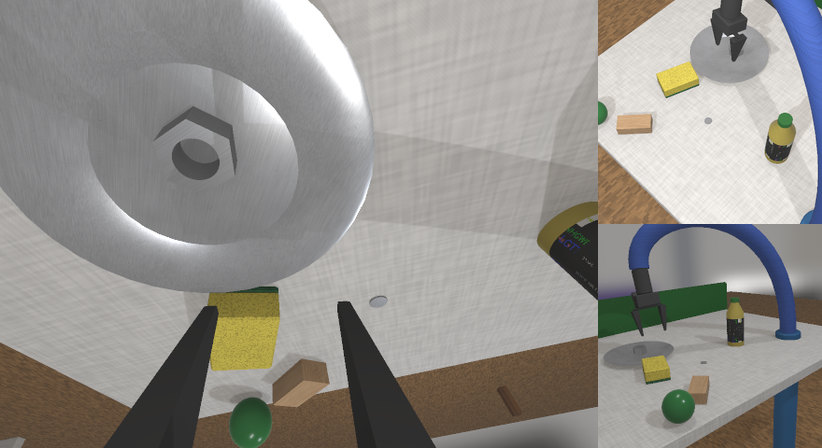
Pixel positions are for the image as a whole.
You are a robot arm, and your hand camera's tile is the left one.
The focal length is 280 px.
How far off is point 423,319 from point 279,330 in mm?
171

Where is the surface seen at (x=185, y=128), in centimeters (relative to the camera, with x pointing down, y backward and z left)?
(-4.8, -14.0, 5.7)

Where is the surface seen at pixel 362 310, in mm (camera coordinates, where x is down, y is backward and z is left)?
(95, -308, -71)

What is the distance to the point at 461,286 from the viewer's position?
299mm

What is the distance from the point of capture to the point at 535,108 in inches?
7.05

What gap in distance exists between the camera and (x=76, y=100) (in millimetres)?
143

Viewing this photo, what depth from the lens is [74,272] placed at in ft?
0.746

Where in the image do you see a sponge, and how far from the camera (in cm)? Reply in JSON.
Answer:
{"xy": [245, 328], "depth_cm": 24.4}

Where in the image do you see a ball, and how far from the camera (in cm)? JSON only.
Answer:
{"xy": [250, 423], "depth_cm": 38.5}

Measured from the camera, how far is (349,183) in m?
0.185

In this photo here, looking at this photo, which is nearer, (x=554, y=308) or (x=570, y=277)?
(x=570, y=277)

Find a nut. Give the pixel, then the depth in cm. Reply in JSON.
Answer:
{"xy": [188, 167], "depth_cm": 16.4}

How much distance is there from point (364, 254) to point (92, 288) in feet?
0.781

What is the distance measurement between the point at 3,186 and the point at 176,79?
119 mm

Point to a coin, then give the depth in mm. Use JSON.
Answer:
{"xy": [377, 302], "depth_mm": 297}

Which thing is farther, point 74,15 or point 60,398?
point 60,398

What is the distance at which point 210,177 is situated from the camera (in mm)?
159

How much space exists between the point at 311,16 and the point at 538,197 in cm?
22.7

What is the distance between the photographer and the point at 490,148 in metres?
0.194

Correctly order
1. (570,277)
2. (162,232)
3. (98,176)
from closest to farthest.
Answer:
(98,176) → (162,232) → (570,277)

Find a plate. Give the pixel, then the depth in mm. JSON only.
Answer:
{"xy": [146, 76], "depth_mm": 142}

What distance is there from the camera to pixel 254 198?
19.5cm

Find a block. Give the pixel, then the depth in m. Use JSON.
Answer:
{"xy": [300, 383], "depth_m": 0.350}
